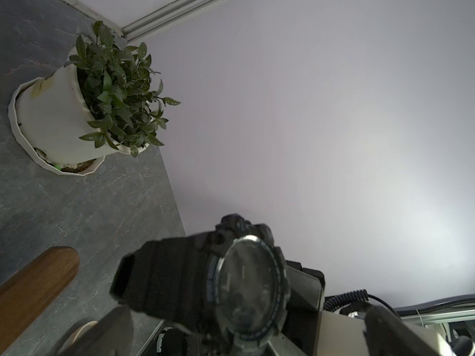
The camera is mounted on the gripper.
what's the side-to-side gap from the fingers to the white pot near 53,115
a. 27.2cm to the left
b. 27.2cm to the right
a.

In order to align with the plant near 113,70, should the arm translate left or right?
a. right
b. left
b.

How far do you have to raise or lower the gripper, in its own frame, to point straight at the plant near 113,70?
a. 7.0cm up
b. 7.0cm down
a.

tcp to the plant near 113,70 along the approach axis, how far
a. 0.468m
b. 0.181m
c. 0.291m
c.

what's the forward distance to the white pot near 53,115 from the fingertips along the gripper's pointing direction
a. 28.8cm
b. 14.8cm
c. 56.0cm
a.

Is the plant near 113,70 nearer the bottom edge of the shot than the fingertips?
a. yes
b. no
b.

